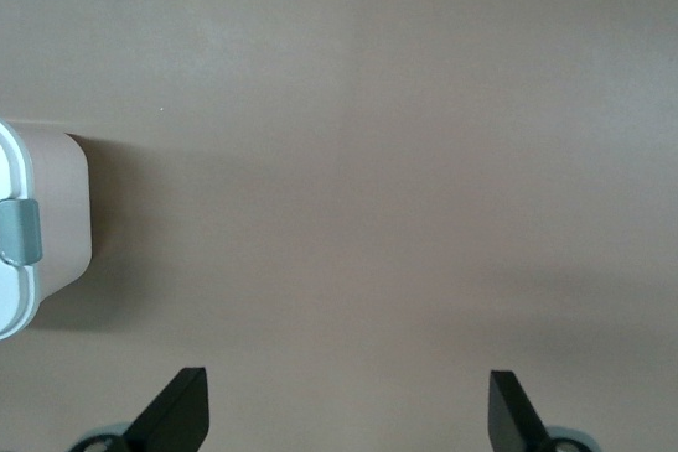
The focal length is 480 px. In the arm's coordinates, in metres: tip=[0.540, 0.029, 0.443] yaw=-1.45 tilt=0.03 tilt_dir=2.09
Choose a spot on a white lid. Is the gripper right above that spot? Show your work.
White lid: pixel (11, 224)
Spot straight below the gripper: (383, 211)
Gap right in the picture ≈ -0.346 m
Gap up in the picture ≈ 0.013 m, after correcting for the viewing angle (in raw pixels, the point is below the landing spot)
Picture right, in the arm's axes = (cos(yaw), sin(yaw)) = (cos(-1.45), sin(-1.45)) = (0.121, -0.993)
Picture up, in the arm's axes = (-sin(yaw), cos(yaw)) = (0.993, 0.121)
Move = gap right × picture right + gap up × picture up = -0.346 × (0.121, -0.993) + 0.013 × (0.993, 0.121) = (-0.029, 0.345) m
Target = tip + move = (0.540, 0.029) + (-0.029, 0.345) = (0.511, 0.374) m
Length of the move = √((-0.029)² + 0.345²) = 0.346 m
Lined up (within 0.02 m)? 0.346 ≥ 0.02, so no
